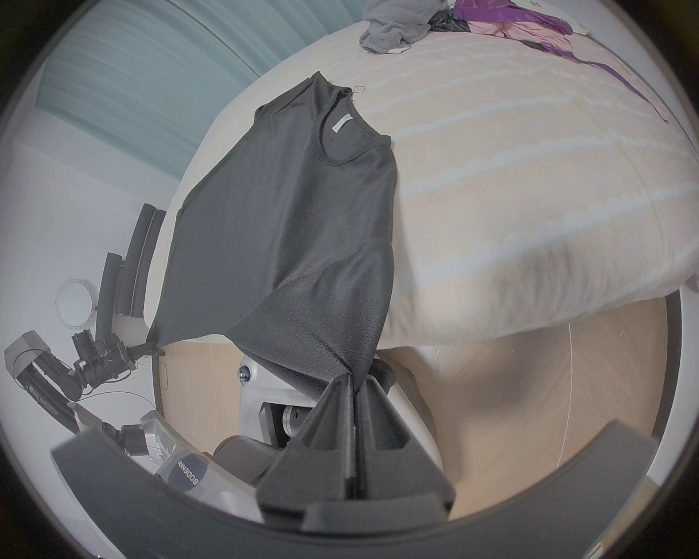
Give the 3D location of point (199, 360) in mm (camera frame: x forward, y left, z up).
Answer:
(1002, 1007, -544)

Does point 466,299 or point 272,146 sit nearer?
point 466,299

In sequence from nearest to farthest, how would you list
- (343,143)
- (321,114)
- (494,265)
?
(494,265) < (343,143) < (321,114)

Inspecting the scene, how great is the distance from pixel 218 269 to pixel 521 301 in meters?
0.345

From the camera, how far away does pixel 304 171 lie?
19.7 centimetres

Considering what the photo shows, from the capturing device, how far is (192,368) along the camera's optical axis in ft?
3.389

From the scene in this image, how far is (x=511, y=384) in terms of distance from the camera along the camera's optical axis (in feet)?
1.269

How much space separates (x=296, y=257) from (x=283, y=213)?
0.055m

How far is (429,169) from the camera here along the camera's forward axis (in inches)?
5.86

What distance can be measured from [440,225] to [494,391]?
0.562 meters

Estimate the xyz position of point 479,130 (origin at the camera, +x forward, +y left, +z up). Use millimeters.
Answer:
(133, -129, 148)

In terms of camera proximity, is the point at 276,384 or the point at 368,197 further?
the point at 276,384

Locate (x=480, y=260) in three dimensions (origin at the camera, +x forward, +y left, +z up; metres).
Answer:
(0.118, -0.094, 0.014)

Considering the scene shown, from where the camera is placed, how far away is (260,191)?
240 mm

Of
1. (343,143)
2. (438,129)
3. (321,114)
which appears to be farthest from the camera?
(321,114)

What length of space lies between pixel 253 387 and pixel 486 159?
577mm

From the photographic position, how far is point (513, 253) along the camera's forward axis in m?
0.108

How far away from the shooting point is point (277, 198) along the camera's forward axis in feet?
0.708

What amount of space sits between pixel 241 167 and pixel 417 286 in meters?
0.375

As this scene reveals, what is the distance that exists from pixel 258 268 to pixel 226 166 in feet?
1.050

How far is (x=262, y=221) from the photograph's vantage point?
0.722 ft

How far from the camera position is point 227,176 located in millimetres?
316

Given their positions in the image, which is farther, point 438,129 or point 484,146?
point 438,129
